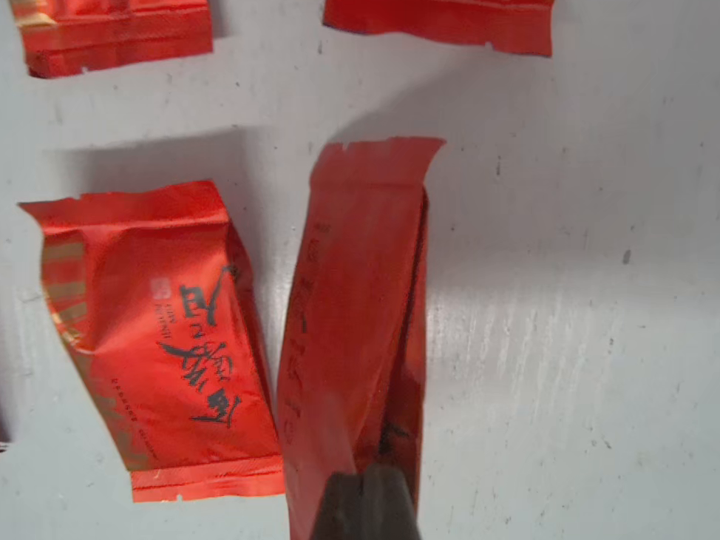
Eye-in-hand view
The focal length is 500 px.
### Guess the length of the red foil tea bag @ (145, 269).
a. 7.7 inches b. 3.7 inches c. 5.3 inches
b

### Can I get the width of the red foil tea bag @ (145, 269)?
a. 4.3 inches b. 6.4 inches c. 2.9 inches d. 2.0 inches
d

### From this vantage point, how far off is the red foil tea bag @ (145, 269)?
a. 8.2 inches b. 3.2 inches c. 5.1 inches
c

